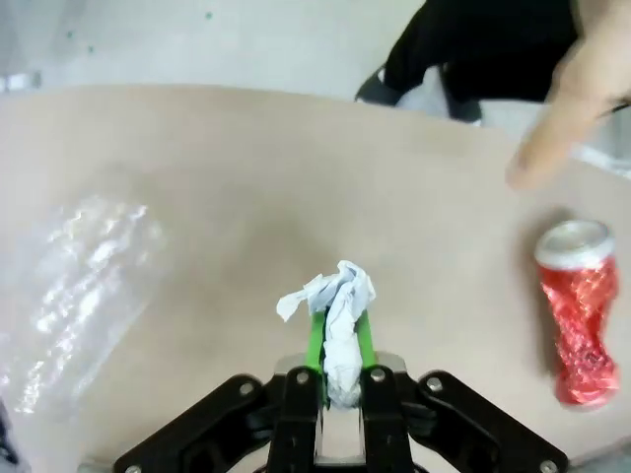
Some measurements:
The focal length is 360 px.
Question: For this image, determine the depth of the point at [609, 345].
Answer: 0.22 metres

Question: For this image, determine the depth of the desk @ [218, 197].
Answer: 0.18 metres

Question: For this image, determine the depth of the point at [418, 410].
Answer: 0.10 metres

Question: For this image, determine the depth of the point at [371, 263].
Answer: 0.19 metres

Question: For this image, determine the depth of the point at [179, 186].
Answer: 0.17 metres

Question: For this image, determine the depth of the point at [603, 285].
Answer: 0.15 metres

